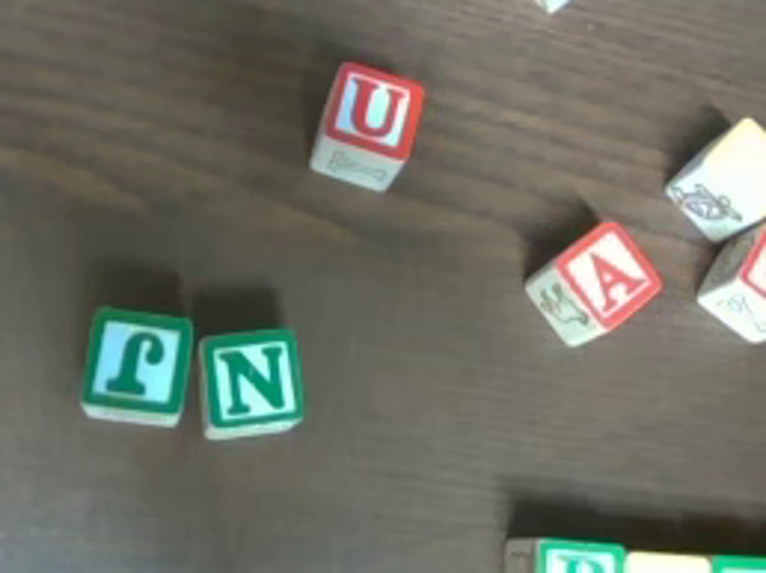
<question>From this photo, how wide is the red-lettered cube located at (598,283) (centimetres)?</question>
<answer>3.9</answer>
<question>What's the range from the camera to the red-lettered cube located at (598,283) (centimetres)?</question>
<answer>33.0</answer>
